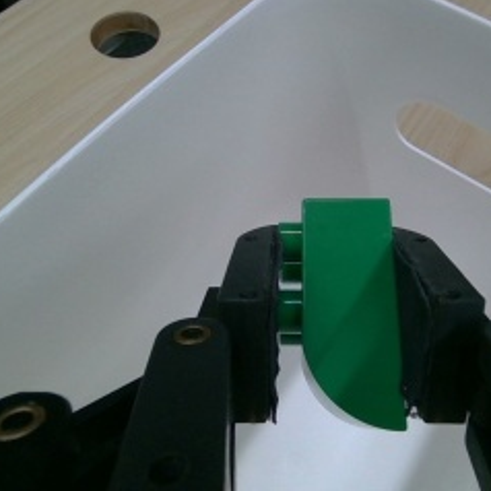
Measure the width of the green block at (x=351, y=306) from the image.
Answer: 2.0 cm
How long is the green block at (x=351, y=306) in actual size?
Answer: 4.9 cm
